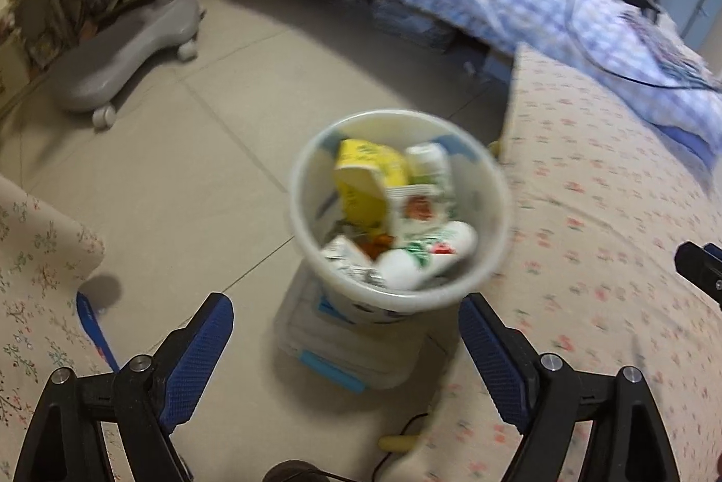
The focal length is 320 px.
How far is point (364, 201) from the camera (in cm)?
31.0
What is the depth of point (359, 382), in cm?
33.3
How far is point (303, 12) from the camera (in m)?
0.965
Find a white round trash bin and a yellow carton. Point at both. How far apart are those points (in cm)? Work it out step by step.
White round trash bin: pixel (482, 192), depth ≈ 28.0 cm
Yellow carton: pixel (367, 169), depth ≈ 26.6 cm
Difference in the image plane ≈ 11.0 cm
Depth difference = 28.0 - 26.6 = 1.4 cm
Distance = √(difference in the image plane² + depth difference²) = √(11.0² + 1.4²) = 11.1 cm
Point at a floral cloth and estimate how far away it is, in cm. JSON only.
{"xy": [605, 206], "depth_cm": 25.1}
